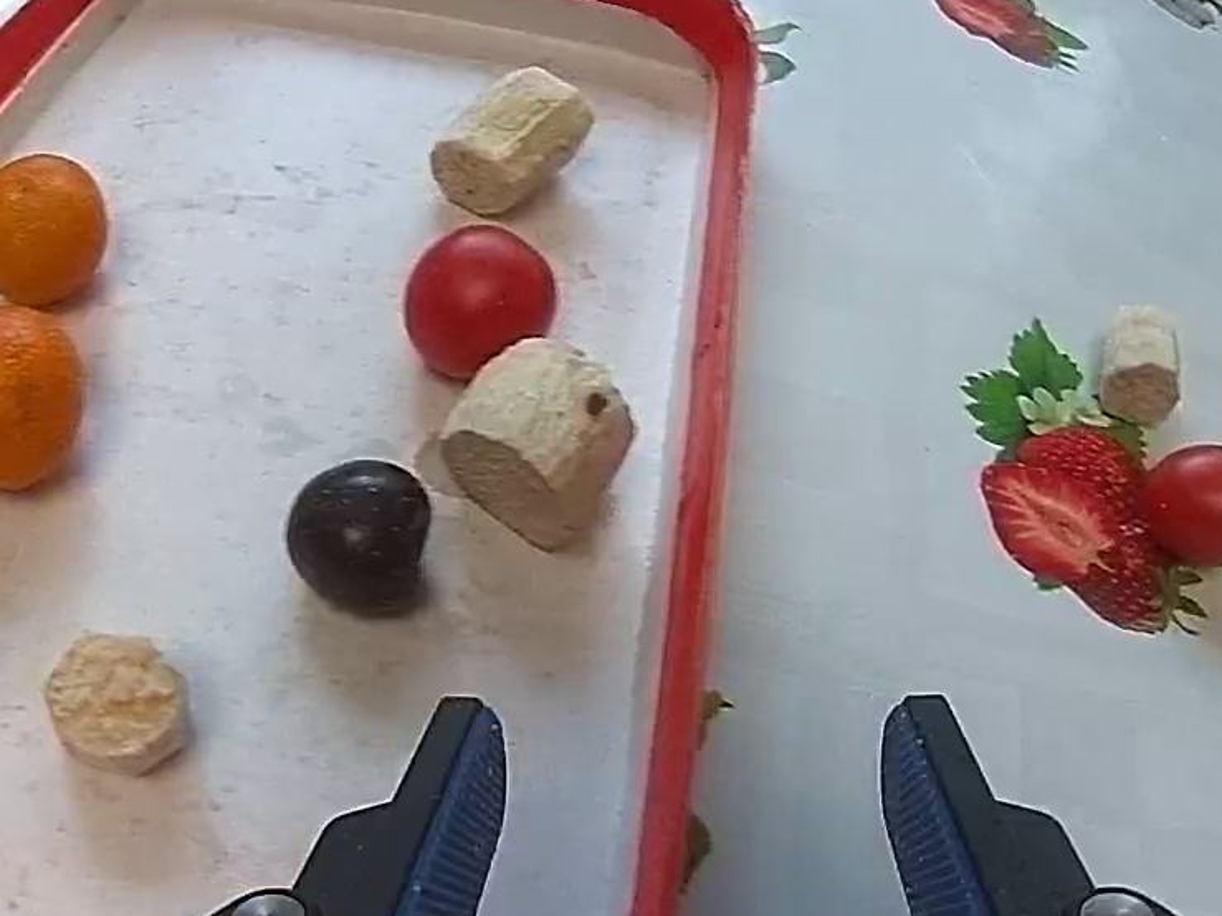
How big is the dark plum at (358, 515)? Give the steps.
Actual size ≈ 2.8 cm
Endpoints: (350, 614), (364, 459)
Size in pixels = √((364 − 350)² + (614 − 459)²) = 156 px
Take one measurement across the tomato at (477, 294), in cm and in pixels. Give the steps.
Actual size ≈ 3.3 cm
Endpoints: (407, 337), (541, 256)
Size in pixels = √((541 − 407)² + (337 − 256)²) = 157 px
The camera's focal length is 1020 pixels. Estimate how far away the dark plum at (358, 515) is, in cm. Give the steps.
Depth = focal length × actual size ÷ size in pixels = 1020 × 2.8 ÷ 156 = 18.3 cm
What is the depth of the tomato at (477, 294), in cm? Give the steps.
Depth = focal length × actual size ÷ size in pixels = 1020 × 3.3 ÷ 157 = 21.4 cm
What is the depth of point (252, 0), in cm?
28.4
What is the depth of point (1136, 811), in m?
0.20
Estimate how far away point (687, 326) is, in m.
0.24
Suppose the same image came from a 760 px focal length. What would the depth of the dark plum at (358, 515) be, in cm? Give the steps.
Depth = focal length × actual size ÷ size in pixels = 760 × 2.8 ÷ 156 = 13.6 cm
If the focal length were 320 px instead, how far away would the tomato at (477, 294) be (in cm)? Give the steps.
Depth = focal length × actual size ÷ size in pixels = 320 × 3.3 ÷ 157 = 6.7 cm
